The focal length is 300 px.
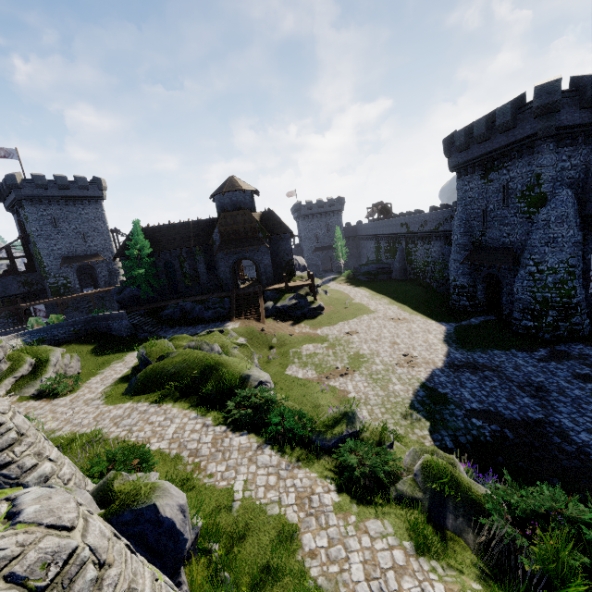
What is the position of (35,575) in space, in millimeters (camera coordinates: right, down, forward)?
(-2201, 2365, 2502)

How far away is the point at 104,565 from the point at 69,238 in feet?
176

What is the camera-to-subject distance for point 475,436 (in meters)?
12.9

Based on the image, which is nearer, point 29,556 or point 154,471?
point 29,556

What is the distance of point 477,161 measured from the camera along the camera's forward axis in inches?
1016

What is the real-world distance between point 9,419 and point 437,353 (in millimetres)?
21731

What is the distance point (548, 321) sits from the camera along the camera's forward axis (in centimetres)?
2133

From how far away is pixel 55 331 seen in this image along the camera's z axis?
26891 mm

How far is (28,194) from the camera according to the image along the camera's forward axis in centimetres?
4053

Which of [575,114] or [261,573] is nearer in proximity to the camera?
[261,573]

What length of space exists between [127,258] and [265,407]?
105 ft

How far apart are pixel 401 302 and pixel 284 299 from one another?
14289 millimetres

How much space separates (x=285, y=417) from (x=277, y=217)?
3042cm

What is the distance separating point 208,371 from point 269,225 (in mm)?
26166

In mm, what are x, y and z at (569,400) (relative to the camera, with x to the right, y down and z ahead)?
(13505, 5187, 14625)

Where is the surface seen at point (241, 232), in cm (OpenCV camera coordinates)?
(-627, -735, 3431)

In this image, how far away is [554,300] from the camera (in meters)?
21.0

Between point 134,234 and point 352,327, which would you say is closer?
point 352,327

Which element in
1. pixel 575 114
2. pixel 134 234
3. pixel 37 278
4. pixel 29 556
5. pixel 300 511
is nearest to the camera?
pixel 29 556

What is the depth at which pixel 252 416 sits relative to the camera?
39.1 feet

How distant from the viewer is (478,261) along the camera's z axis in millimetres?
26781

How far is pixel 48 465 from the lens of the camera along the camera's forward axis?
5988 millimetres

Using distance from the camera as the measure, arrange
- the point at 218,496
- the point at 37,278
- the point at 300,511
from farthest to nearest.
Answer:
the point at 37,278, the point at 218,496, the point at 300,511
